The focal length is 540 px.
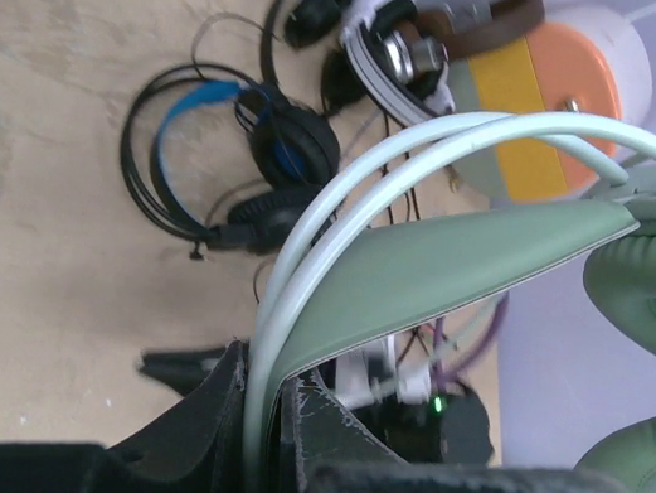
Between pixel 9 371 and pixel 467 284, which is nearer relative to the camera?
pixel 467 284

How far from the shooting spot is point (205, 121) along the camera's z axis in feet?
1.89

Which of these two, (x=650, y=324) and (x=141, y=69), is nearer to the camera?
(x=650, y=324)

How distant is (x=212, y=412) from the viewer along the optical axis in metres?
0.09

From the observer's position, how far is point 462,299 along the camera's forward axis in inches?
4.84

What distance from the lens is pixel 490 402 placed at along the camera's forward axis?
86.6 centimetres

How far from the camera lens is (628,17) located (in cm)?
80.5

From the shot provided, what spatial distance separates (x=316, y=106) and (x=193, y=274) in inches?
10.68

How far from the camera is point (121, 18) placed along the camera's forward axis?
20.70 inches

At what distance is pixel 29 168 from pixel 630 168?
0.46 metres

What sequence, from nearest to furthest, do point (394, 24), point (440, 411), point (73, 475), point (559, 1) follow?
point (73, 475)
point (440, 411)
point (394, 24)
point (559, 1)

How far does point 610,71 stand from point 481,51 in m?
0.15

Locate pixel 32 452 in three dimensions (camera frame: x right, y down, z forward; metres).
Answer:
(-0.019, 0.013, 0.033)

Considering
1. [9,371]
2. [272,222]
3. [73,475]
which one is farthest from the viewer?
[272,222]

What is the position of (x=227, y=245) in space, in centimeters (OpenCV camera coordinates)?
(-9.6, -0.1, 51.3)

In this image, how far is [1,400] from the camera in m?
0.42

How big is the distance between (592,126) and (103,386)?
46.1 cm

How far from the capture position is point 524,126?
0.446 feet

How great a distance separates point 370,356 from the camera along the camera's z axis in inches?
13.14

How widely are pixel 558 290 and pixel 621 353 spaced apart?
12.7cm

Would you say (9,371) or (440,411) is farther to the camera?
(9,371)

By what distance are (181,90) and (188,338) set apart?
10.04 inches

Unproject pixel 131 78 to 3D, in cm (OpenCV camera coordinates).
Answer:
(-19.4, -16.5, 52.7)
